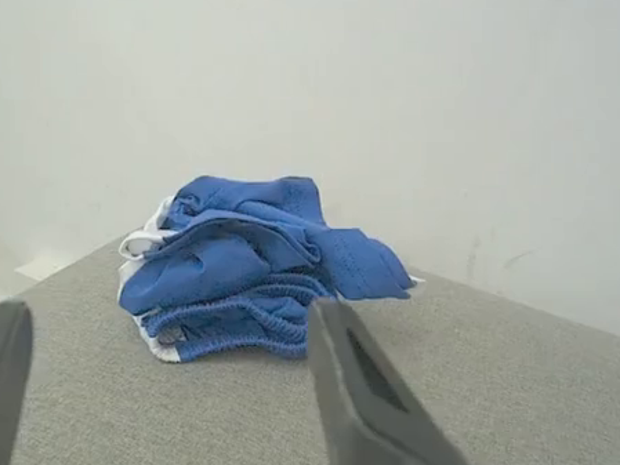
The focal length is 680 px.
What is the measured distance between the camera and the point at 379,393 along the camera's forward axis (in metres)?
0.089

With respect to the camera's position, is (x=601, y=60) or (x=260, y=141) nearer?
(x=601, y=60)

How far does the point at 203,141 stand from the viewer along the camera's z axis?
0.761m

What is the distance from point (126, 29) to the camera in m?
0.751

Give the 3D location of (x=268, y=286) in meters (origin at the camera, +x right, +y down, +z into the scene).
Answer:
(-0.025, 0.032, 0.399)

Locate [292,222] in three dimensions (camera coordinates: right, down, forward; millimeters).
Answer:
(-12, -5, 409)

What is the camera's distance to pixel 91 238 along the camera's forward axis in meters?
0.865

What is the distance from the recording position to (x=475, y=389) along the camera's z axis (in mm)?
402

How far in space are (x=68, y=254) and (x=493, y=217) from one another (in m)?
0.546

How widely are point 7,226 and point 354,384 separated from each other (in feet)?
3.081

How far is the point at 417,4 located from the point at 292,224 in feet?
1.061

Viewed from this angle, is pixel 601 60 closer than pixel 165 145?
Yes

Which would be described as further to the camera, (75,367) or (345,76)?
(345,76)

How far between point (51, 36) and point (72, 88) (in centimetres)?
6.6

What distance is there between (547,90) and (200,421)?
17.54 inches

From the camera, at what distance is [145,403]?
0.339 m

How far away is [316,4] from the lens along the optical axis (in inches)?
26.49

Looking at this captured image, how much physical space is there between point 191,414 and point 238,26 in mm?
478

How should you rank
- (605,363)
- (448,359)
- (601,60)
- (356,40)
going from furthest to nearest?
1. (356,40)
2. (601,60)
3. (605,363)
4. (448,359)

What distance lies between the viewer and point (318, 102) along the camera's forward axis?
701 mm

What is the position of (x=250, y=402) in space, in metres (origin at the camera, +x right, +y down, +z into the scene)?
(-0.031, 0.090, 0.354)

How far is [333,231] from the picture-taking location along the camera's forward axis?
0.402 m

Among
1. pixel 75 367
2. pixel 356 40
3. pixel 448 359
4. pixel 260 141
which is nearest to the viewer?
pixel 75 367
